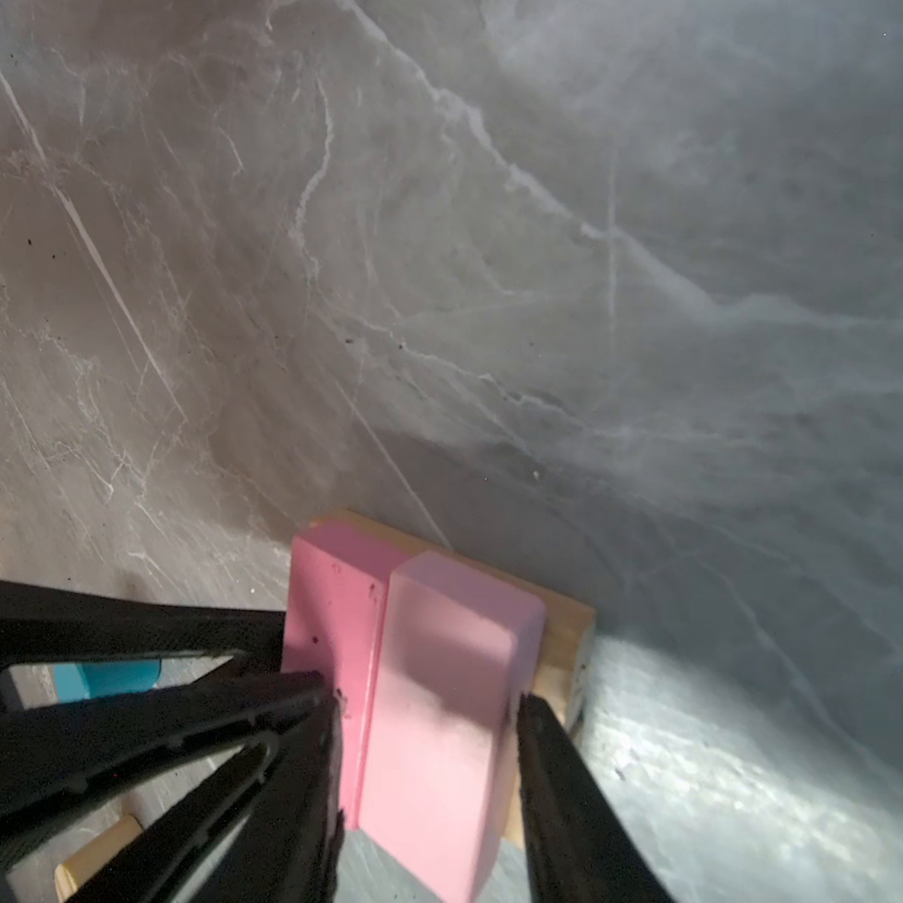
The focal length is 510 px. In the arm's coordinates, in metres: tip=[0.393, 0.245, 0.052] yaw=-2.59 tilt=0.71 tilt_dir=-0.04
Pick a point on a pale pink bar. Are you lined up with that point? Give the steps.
Pale pink bar: pixel (453, 646)
Where the gripper would land if lowered straight down: (446, 705)
Offset right in the picture ≈ 0.001 m
Offset up in the picture ≈ 0.011 m
Picture right, in the arm's axes = (cos(yaw), sin(yaw)) = (cos(-2.59), sin(-2.59)) = (-0.852, -0.524)
Picture up, in the arm's axes = (-sin(yaw), cos(yaw)) = (0.524, -0.852)
Move = offset right × picture right + offset up × picture up = 0.001 × (-0.852, -0.524) + 0.011 × (0.524, -0.852) = (0.005, -0.010) m
Goal = tip + move = (0.393, 0.245) + (0.005, -0.010) = (0.398, 0.235) m
Length of the move = √(0.005² + (-0.010)²) = 0.011 m
Lined up (within 0.02 m)? 0.011 < 0.02, so yes
